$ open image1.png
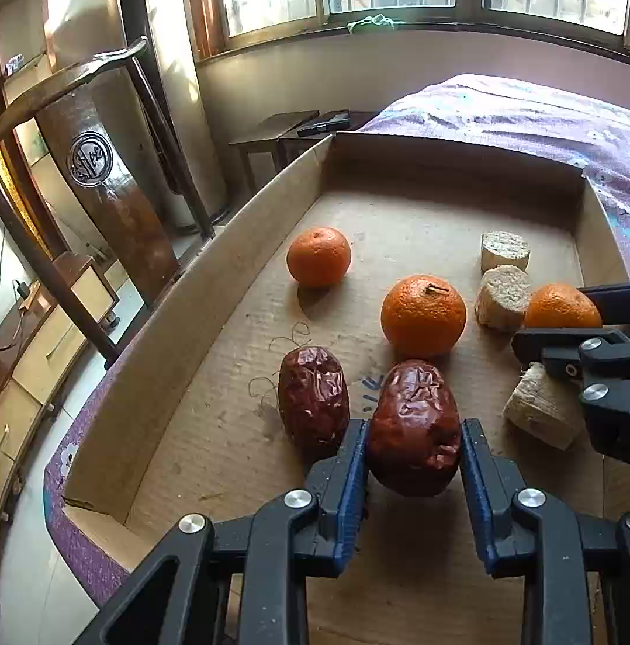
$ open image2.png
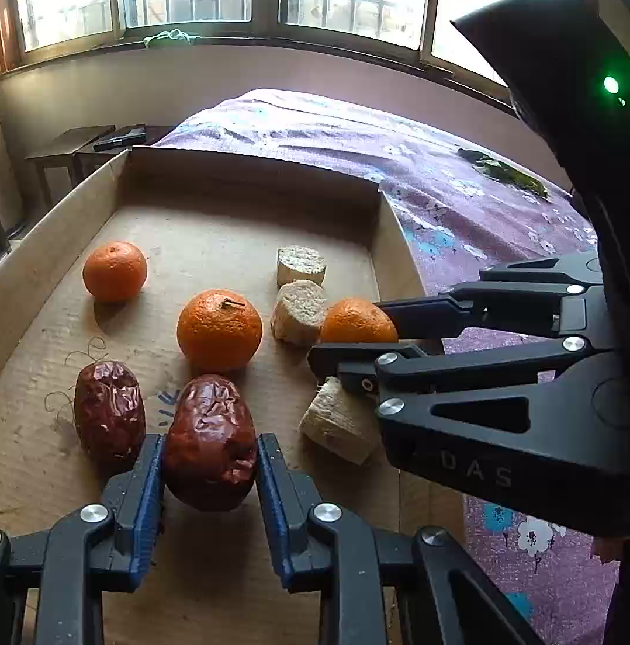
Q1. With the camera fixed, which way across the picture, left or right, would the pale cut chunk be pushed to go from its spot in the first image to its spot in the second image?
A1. left

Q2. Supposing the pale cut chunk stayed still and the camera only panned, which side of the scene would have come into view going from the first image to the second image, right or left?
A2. right

